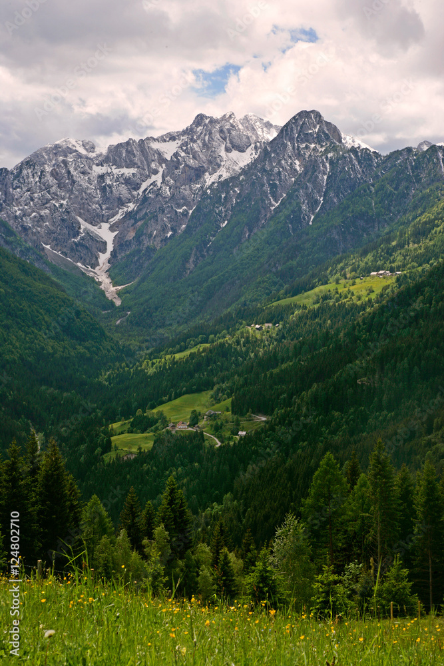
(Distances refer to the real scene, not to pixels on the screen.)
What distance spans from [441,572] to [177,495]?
29837 mm

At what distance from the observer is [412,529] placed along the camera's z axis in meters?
53.9

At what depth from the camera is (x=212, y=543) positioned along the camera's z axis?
5412 cm

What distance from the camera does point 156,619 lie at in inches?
333

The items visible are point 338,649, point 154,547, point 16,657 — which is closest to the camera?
point 16,657

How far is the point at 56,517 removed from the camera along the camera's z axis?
40906mm

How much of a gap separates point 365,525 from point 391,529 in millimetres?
3809

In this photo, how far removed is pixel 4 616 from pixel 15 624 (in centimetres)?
86

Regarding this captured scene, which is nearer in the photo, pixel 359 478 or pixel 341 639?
pixel 341 639

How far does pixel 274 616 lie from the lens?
1117 centimetres

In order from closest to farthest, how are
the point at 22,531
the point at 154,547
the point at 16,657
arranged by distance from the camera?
the point at 16,657 < the point at 22,531 < the point at 154,547

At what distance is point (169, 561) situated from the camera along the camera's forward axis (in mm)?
47844

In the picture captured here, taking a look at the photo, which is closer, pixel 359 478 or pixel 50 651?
pixel 50 651

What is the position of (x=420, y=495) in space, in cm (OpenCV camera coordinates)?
(2161, 1773, 4828)

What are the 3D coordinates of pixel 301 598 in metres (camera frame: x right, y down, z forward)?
(7.28, 24.19, 40.41)

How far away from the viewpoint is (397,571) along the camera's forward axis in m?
38.7

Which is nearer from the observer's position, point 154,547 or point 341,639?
point 341,639

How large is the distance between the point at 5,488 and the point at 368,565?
38.3 meters

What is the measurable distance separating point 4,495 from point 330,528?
33053 mm

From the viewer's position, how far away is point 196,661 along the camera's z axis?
649cm

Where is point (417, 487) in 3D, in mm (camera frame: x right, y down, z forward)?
(25594, 20222, 58156)

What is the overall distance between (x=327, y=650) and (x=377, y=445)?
180ft

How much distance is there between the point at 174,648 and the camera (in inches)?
272
